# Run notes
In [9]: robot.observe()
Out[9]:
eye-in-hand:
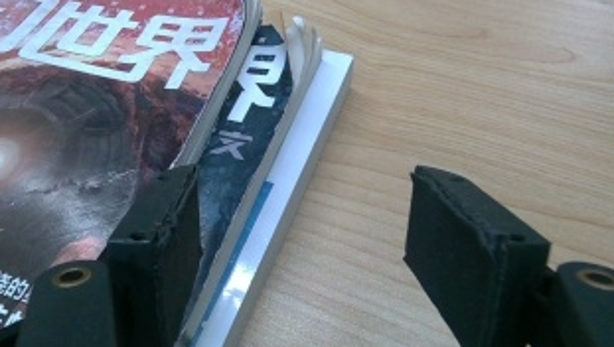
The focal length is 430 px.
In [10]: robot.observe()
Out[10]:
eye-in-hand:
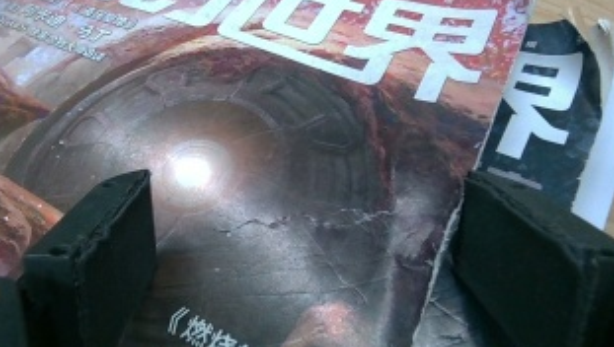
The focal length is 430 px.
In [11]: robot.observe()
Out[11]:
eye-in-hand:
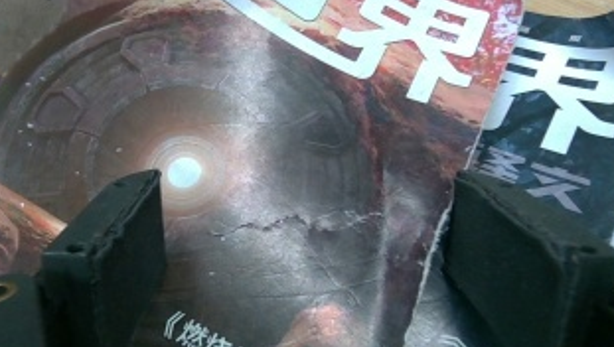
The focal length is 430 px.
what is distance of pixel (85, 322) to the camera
61 mm
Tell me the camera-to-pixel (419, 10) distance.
136 mm
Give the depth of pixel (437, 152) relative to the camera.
114 mm
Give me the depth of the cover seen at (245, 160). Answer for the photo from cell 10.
113 mm
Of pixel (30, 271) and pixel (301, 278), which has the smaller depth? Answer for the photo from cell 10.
Pixel (30, 271)
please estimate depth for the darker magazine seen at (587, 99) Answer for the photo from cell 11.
124 mm
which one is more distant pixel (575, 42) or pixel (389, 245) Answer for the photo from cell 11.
Pixel (575, 42)
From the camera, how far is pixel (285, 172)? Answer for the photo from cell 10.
111 mm
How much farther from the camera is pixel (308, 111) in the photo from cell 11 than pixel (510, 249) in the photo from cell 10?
42 mm
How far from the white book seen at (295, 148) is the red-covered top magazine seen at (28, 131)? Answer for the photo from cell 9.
95 mm
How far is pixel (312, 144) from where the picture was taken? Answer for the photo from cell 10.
115 mm
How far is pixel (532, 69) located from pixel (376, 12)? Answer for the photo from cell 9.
82 mm
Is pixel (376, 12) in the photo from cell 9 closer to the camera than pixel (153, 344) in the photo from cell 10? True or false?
False
